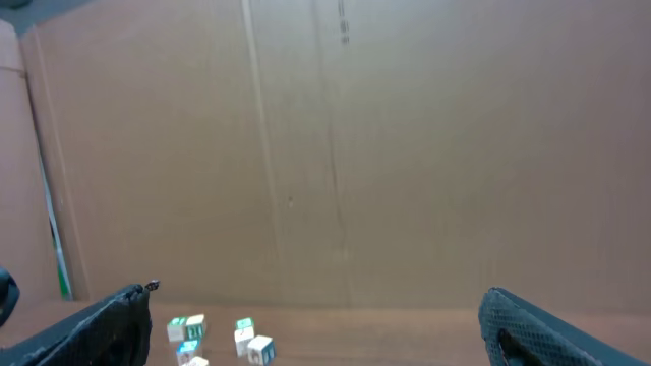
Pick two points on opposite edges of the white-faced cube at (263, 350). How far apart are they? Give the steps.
Physical size ≈ 4.3 cm
Edges: (247, 350), (275, 350)
Size in pixels = 275 - 247 = 28 px
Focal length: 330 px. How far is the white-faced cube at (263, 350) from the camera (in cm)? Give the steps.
Depth = focal length * physical size / size in pixels = 330 * 4.3 / 28 = 50.7 cm
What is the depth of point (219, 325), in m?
0.66
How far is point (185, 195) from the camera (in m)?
0.77
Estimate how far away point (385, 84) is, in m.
0.59
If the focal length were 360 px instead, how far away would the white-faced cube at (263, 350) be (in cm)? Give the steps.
Depth = focal length * physical size / size in pixels = 360 * 4.3 / 28 = 55.3 cm
